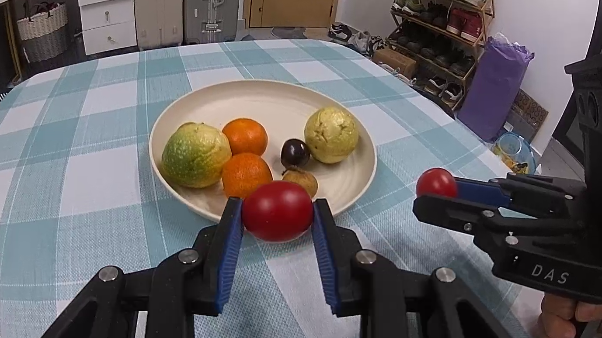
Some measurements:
Query: Quick one: depth of the red tomato seen at (278, 212)?
A) 6.0 centimeters B) 10.6 centimeters C) 18.8 centimeters
Result: B)
Query: Across, is the red tomato seen at (278, 212) bigger than 2 centimeters?
A) No B) Yes
Result: B)
Query: Q: distance between the plate seen at (283, 107) and the red tomato seen at (278, 212)?
A) 35.8 centimeters B) 12.3 centimeters C) 21.0 centimeters
Result: C)
